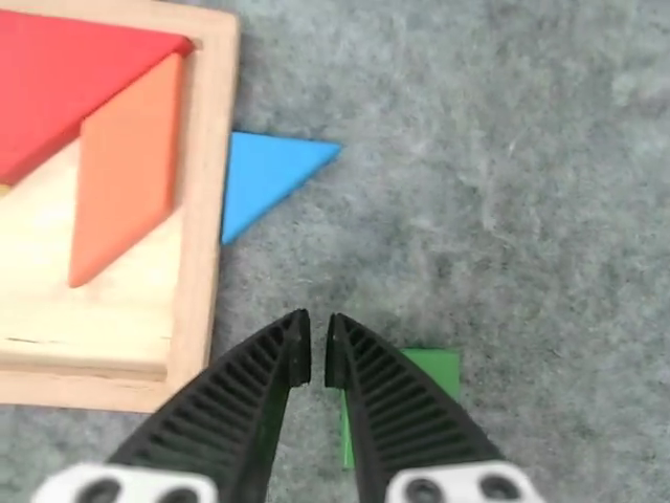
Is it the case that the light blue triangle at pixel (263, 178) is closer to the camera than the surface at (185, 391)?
no
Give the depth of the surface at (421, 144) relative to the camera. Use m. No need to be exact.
Roughly 0.16 meters.
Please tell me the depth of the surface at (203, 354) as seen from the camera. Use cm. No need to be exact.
About 14 centimeters.
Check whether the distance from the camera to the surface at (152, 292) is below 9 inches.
yes
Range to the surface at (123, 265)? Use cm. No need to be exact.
Looks like 14 centimeters.
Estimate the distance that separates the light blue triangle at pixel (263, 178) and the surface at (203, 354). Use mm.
Looks like 56 millimeters.
